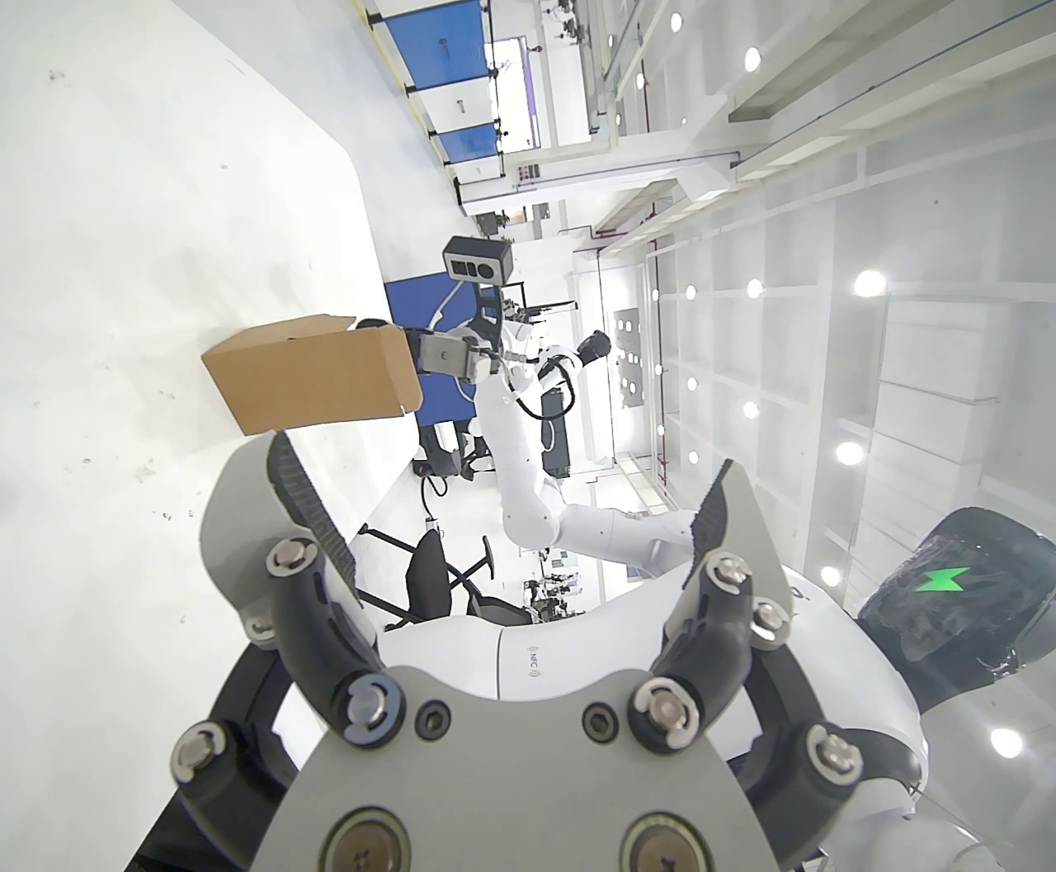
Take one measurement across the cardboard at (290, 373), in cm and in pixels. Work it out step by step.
True size ≈ 17.2 cm
Edge pixels: (216, 383), (411, 359)
Size in pixels = √((411 - 216)² + (383 - 359)²) = 196 px
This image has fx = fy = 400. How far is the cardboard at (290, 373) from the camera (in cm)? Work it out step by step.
Distance = focal length × true size / size in pixels = 400 × 17.2 / 196 = 35.1 cm
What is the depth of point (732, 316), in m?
5.786
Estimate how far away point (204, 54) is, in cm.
35.1
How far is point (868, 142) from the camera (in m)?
3.314
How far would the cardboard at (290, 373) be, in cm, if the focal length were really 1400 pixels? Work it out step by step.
Distance = focal length × true size / size in pixels = 1400 × 17.2 / 196 = 122.9 cm
